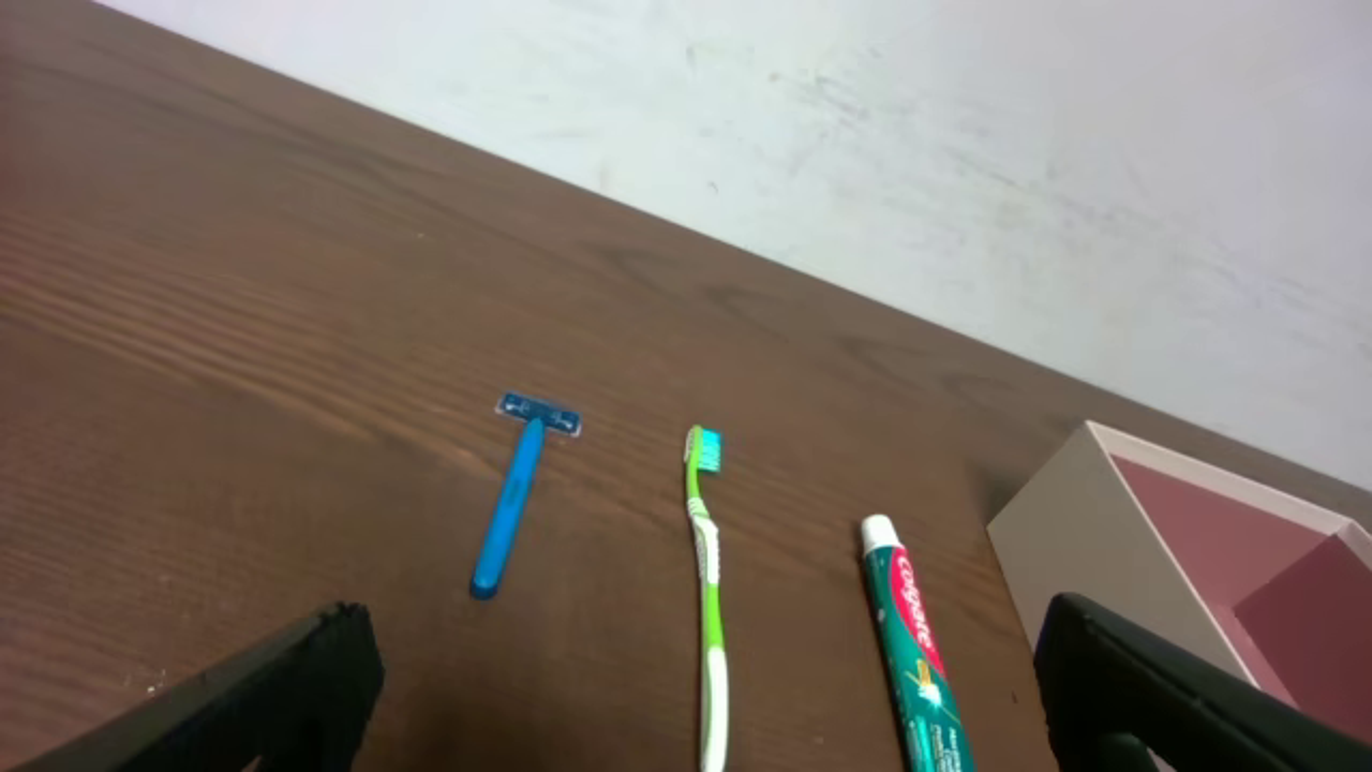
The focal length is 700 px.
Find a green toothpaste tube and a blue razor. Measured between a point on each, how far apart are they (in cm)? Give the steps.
Green toothpaste tube: pixel (922, 695), depth ~ 29.2 cm
Blue razor: pixel (526, 408), depth ~ 35.8 cm
Gap in the image plane ~ 21.8 cm
Depth gap = 35.8 - 29.2 = 6.6 cm
Straight-line distance = sqrt(gap in the image plane**2 + depth gap**2) = sqrt(21.8**2 + 6.6**2) = 22.8 cm
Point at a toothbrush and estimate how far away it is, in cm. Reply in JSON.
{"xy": [702, 440], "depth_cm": 37.7}
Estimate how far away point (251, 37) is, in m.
0.54
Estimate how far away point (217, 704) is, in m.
0.07
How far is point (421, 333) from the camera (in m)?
0.38
